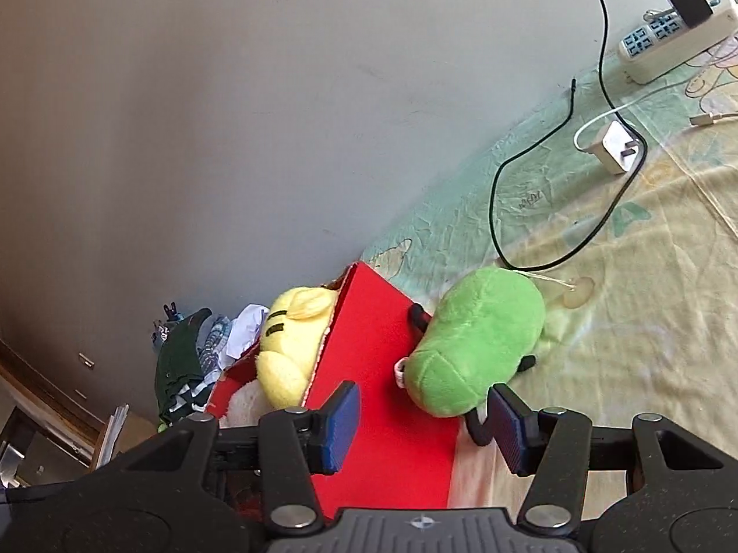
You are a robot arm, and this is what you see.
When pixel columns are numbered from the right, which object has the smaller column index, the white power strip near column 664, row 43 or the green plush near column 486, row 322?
the white power strip
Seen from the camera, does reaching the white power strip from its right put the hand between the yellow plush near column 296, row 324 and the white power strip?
no
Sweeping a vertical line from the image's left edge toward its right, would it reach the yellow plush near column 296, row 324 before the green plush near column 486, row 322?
yes
